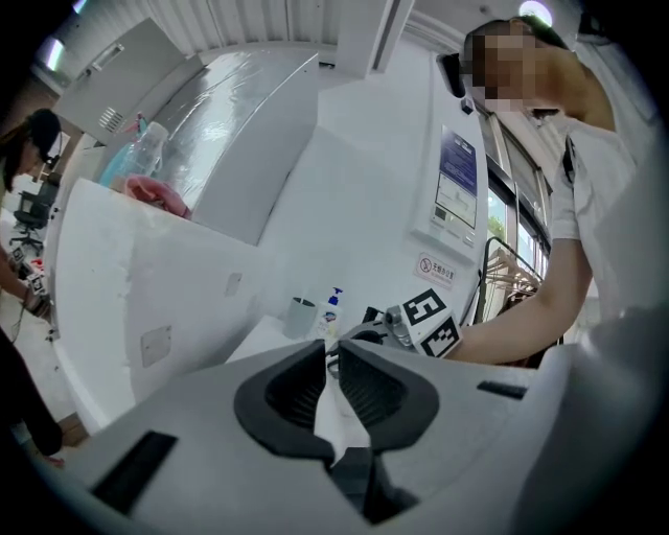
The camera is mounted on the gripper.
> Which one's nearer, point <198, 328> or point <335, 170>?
point <198, 328>
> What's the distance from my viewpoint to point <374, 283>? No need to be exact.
652 mm
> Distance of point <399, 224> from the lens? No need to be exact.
675 mm
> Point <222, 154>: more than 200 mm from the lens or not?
yep
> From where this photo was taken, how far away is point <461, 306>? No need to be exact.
702 mm
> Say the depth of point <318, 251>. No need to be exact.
629 mm
